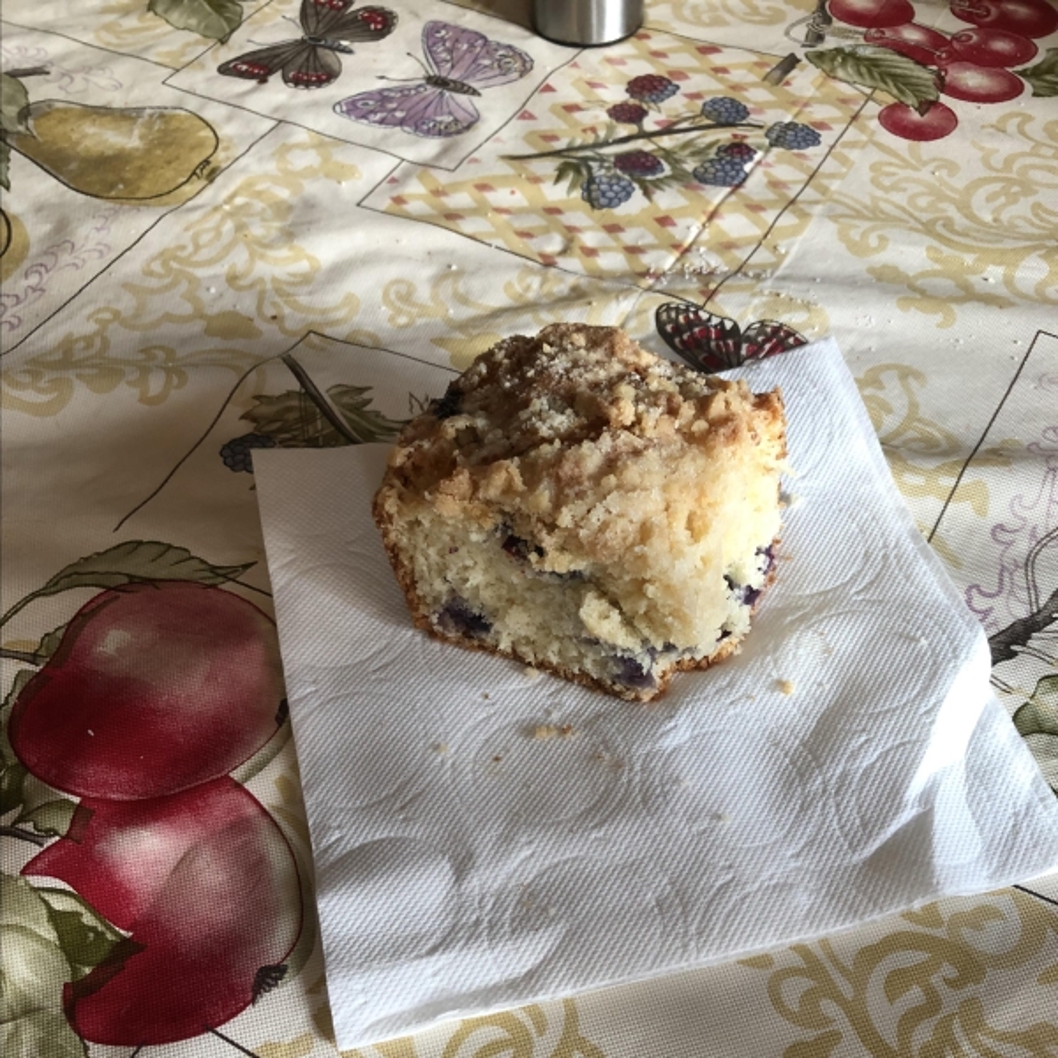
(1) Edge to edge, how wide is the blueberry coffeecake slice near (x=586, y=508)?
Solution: Best guess: 85 mm.
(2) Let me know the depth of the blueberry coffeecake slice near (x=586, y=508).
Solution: About 317 mm from the camera.
